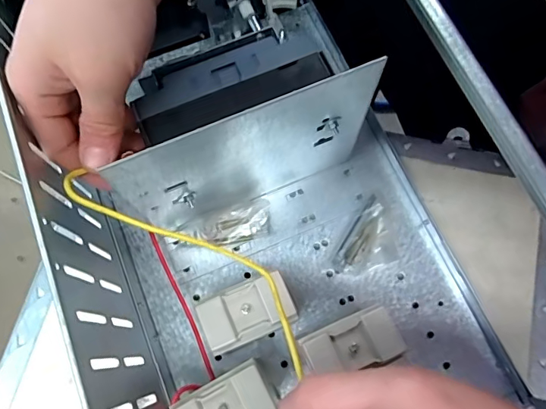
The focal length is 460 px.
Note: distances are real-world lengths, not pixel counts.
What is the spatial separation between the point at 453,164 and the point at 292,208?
15.4 cm

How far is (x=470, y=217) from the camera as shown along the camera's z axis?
1.309 feet

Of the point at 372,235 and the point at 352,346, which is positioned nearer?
the point at 352,346

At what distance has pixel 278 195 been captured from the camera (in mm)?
396

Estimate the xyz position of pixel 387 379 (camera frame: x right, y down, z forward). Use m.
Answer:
(0.045, 0.069, 0.179)

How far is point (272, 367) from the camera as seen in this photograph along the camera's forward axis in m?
0.360

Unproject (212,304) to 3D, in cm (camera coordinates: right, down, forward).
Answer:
(-3.9, 6.4, 29.6)

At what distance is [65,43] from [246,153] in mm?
124

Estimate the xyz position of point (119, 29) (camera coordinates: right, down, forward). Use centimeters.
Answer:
(-7.5, -8.6, 22.4)

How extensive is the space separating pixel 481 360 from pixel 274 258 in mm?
181

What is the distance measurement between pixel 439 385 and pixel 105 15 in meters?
0.219

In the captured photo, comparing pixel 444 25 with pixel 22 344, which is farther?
pixel 22 344

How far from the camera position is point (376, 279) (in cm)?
37.6

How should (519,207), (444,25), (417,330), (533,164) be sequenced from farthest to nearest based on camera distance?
(519,207) → (417,330) → (444,25) → (533,164)

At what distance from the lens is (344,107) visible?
305mm

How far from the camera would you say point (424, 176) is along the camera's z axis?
41.1 centimetres

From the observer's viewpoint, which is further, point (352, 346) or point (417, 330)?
point (417, 330)

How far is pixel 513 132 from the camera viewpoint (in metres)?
0.238

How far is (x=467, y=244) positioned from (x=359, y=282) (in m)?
0.099

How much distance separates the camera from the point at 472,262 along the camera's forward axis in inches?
15.06

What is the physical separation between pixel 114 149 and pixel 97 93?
39mm

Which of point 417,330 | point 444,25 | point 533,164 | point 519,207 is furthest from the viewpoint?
point 519,207

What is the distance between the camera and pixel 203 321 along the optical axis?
292 mm
